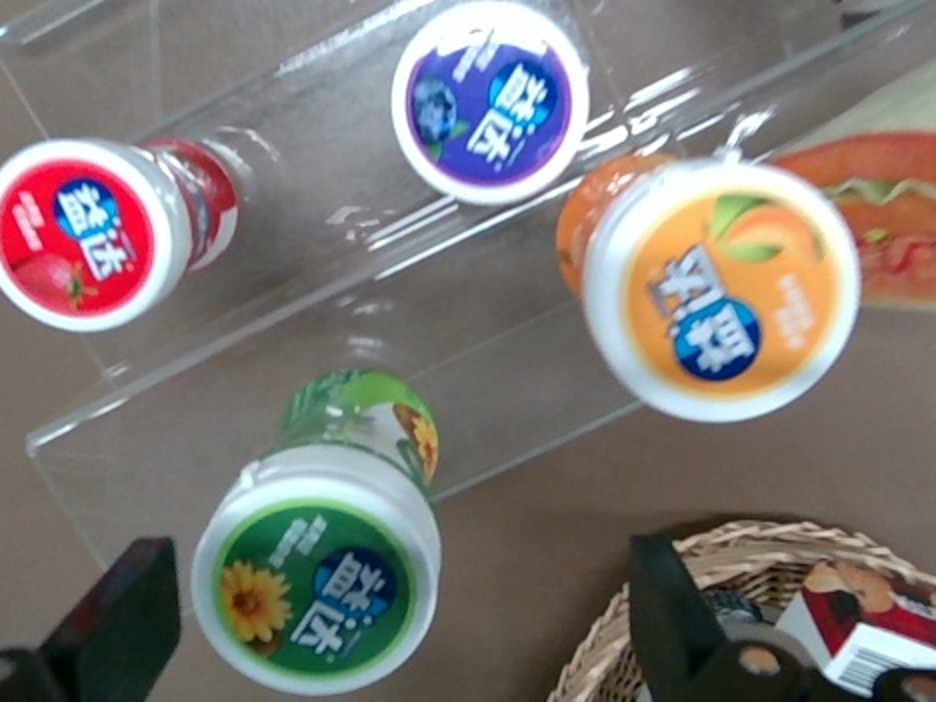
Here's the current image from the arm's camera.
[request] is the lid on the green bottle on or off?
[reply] on, it's shut
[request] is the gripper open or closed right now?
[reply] it's open, with its two fingers spread well apart.
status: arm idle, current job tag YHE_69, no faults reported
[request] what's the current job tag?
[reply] the current job tag is YHE_69.
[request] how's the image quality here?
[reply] it's a bit soft and grainy, with some bright glare on the clear plastic.
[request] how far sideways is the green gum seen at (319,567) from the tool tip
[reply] 2.1 cm left
